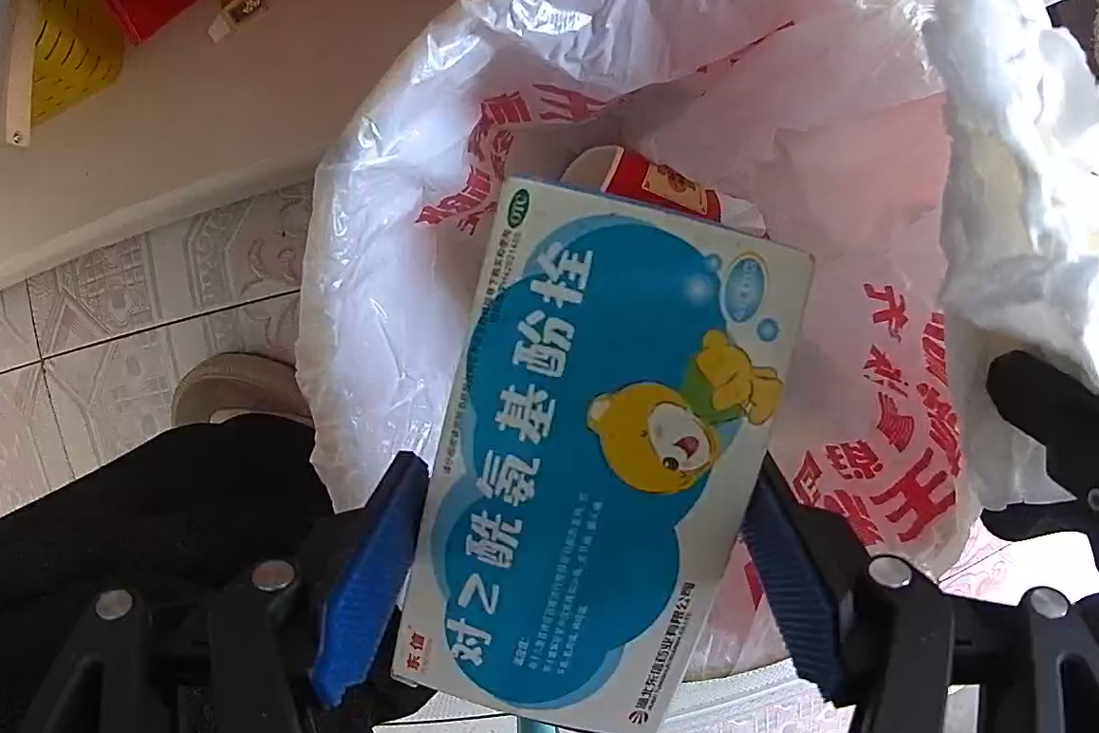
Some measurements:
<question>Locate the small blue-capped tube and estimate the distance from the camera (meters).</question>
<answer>small blue-capped tube not visible</answer>
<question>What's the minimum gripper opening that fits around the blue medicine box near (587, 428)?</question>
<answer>0.058 m</answer>
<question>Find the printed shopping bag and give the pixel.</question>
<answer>(549, 50)</answer>
